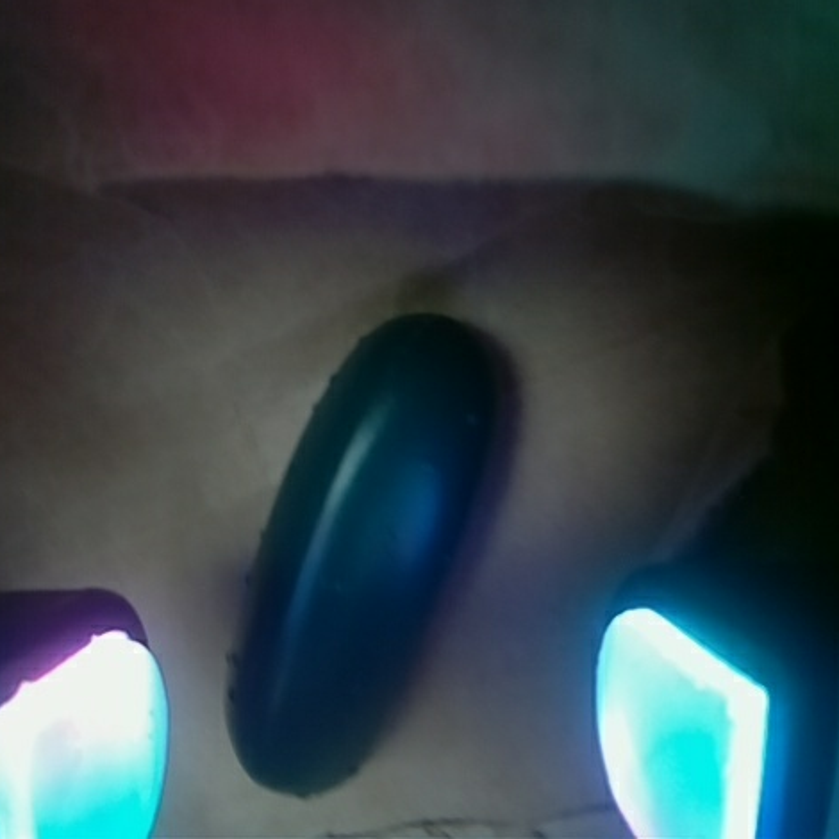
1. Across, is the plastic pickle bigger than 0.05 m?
no
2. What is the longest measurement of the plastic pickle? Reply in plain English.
Lengthwise, the plastic pickle comes in at around 0.065 m.
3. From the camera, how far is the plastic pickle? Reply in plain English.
The plastic pickle is at a depth of 0.067 m.
